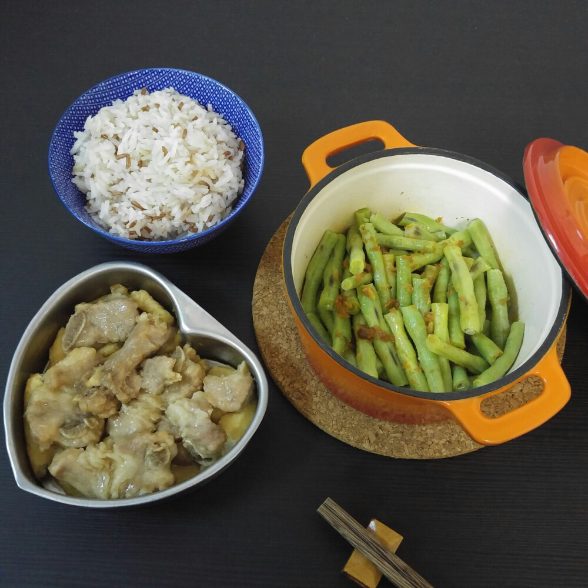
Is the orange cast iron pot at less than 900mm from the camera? Yes
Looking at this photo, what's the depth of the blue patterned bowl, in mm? 457mm
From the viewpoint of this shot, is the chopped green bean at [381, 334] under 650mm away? Yes
